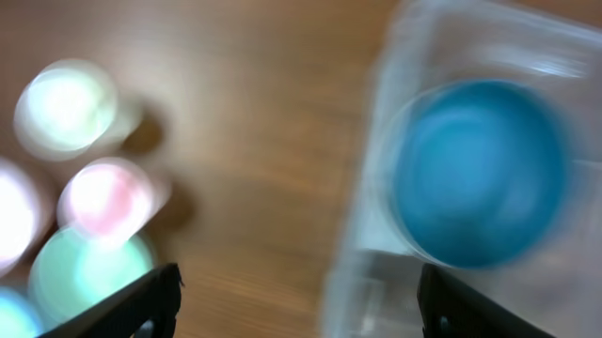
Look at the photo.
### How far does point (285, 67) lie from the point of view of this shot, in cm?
38.3cm

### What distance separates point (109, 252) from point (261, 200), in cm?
19.6cm

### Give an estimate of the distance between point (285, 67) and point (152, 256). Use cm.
29.0cm

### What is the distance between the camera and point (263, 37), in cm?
38.0cm

